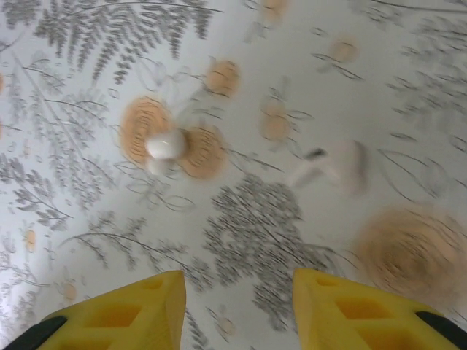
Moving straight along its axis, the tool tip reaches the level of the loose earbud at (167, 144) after 0.069 metres.
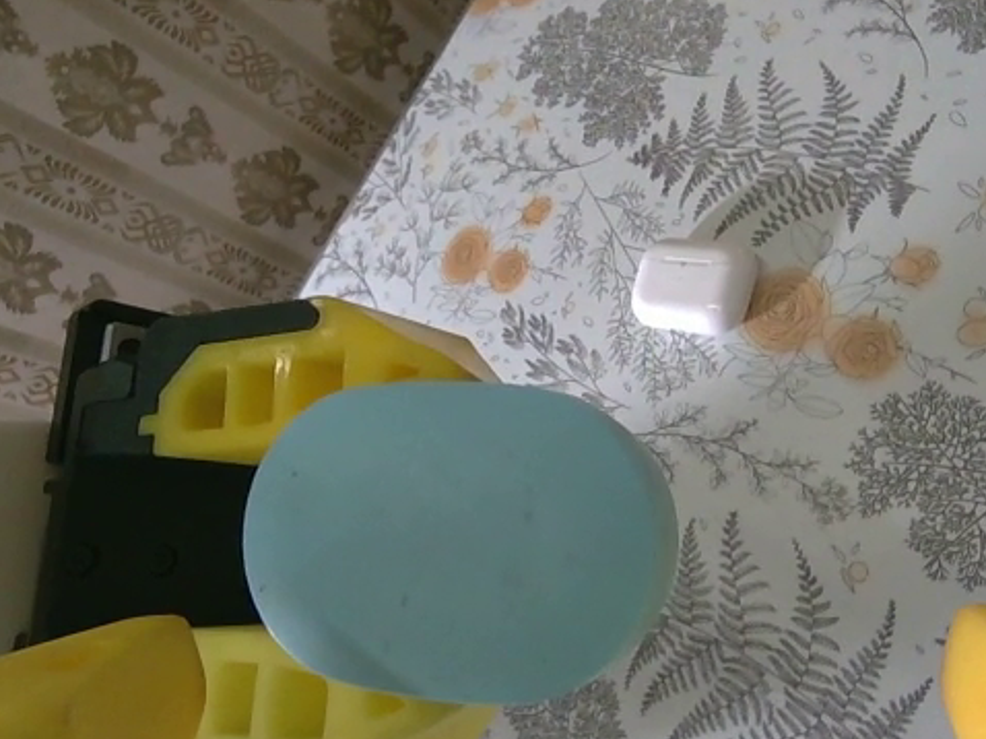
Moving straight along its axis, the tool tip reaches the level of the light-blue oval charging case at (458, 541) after 0.010 metres.
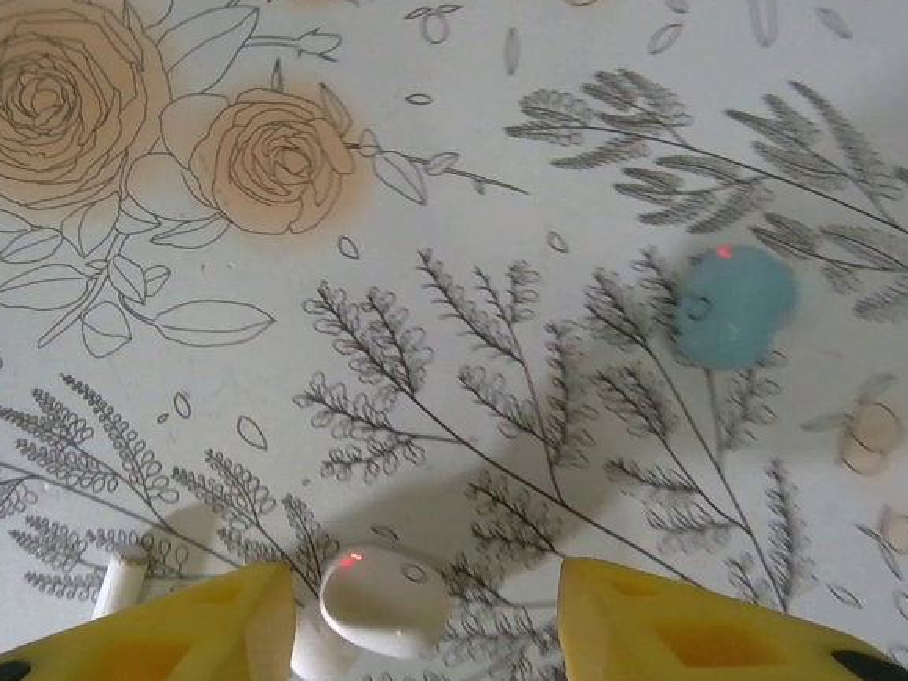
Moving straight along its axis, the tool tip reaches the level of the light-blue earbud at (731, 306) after 0.023 metres.
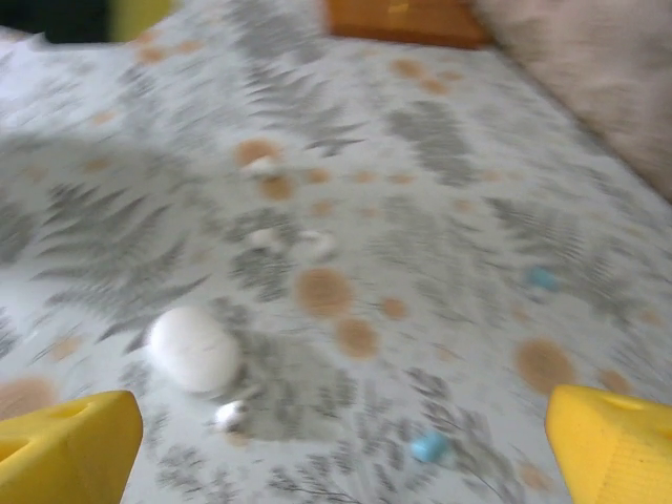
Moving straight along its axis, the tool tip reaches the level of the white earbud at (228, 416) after 0.105 metres.
